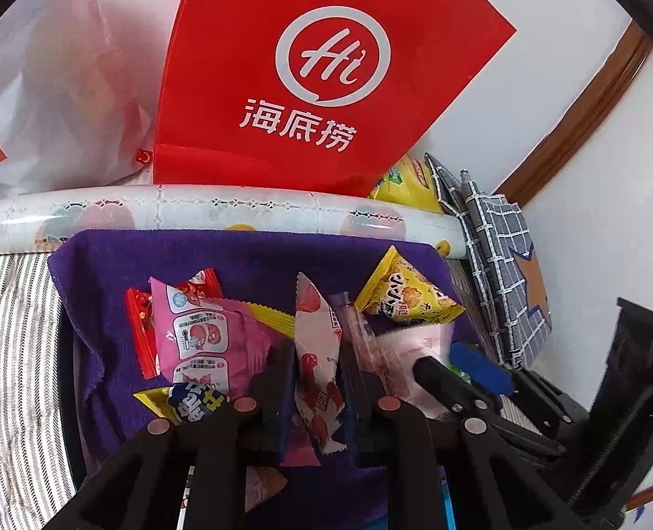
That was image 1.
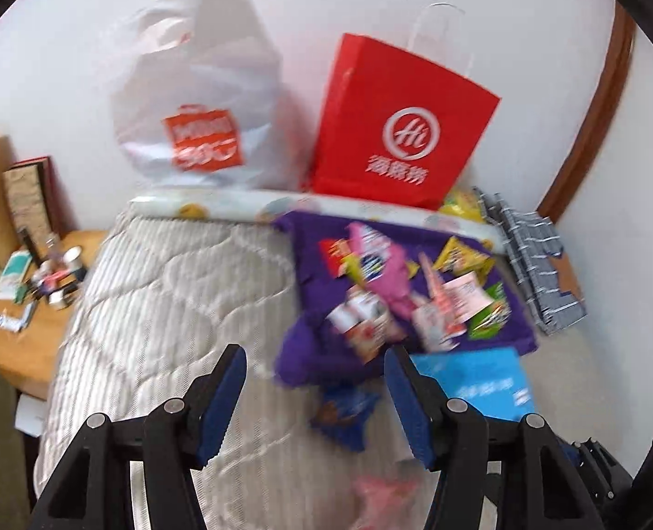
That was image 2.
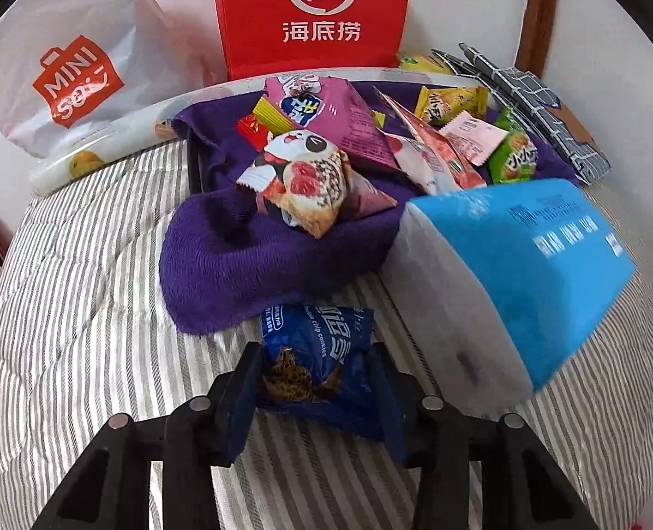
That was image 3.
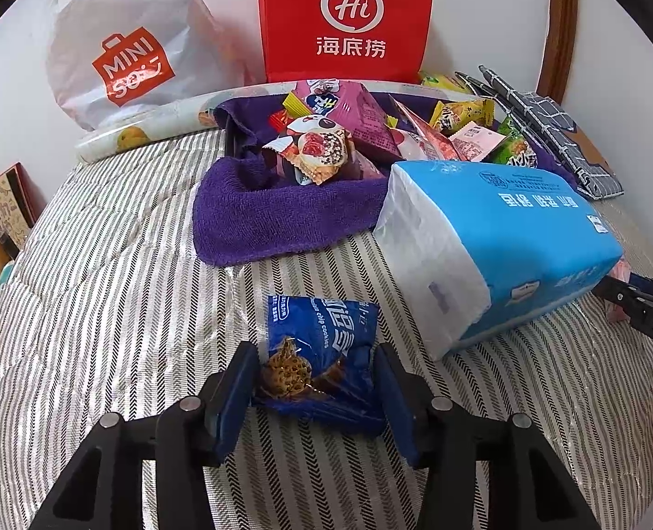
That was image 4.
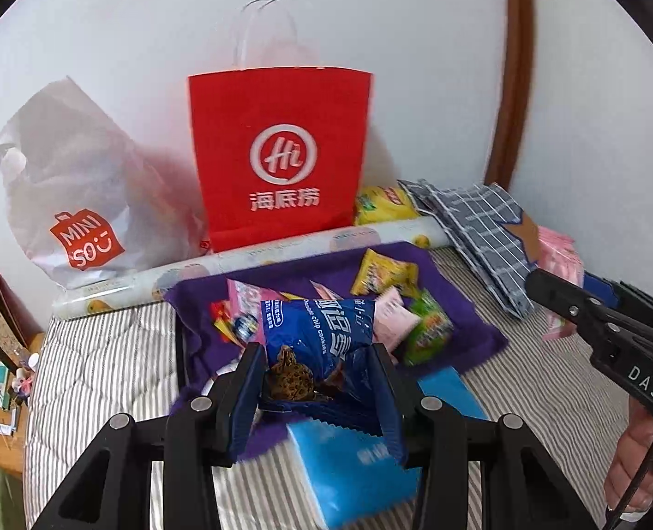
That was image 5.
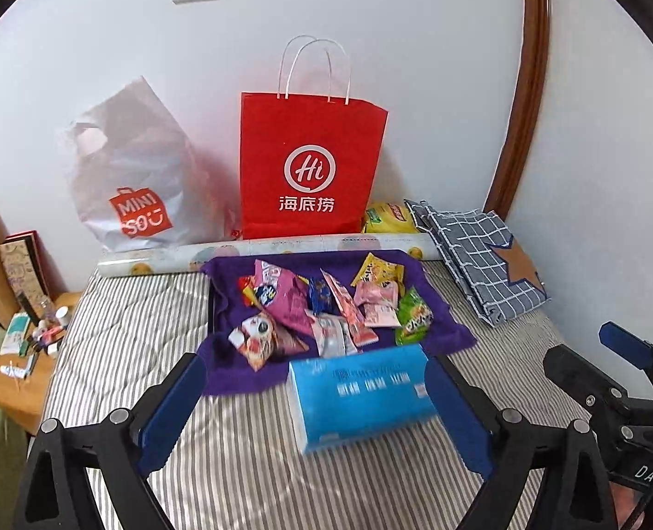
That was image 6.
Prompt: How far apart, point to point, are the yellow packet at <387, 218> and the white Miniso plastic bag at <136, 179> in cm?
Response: About 47.6 cm.

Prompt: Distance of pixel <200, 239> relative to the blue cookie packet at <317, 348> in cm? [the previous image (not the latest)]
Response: About 37.7 cm.

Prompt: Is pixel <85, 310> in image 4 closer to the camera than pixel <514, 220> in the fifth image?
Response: Yep.

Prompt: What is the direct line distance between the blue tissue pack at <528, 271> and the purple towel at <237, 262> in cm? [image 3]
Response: About 11.0 cm.

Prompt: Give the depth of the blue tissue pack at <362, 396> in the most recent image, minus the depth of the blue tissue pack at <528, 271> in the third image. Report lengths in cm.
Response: 16.4 cm.

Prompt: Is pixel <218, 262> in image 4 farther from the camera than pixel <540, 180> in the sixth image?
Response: Nope.

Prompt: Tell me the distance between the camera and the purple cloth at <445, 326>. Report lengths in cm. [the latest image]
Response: About 37.9 cm.

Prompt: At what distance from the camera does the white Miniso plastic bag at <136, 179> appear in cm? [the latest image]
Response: About 32.4 cm.

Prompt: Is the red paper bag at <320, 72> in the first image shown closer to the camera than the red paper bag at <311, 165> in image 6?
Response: Yep.

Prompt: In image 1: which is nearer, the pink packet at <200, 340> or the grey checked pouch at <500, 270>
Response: The pink packet.

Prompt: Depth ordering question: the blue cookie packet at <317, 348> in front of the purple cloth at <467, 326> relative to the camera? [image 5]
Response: Yep.

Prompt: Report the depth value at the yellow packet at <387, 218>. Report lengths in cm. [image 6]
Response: About 58.4 cm.

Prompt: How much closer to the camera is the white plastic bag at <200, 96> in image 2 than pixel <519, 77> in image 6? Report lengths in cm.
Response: 25.9 cm.

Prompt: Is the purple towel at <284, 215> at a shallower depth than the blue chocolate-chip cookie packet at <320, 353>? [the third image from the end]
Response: Nope.

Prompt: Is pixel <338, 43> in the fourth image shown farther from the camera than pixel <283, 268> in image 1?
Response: Yep.

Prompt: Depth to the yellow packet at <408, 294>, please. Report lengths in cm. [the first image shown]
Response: About 22.8 cm.

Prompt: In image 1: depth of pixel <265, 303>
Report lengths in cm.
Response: About 20.3 cm.

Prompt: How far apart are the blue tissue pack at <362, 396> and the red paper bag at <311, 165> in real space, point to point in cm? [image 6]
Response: About 35.1 cm.

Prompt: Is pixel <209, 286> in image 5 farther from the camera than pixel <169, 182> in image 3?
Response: Yep.

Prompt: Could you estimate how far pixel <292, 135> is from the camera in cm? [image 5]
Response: About 33.2 cm.

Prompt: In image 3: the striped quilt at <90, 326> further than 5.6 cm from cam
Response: Yep.

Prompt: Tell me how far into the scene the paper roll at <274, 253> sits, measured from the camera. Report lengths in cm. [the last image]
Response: About 44.8 cm.

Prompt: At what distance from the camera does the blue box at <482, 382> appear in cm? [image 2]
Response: About 21.8 cm.

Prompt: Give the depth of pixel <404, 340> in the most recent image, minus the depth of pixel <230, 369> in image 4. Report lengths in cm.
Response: 28.4 cm.

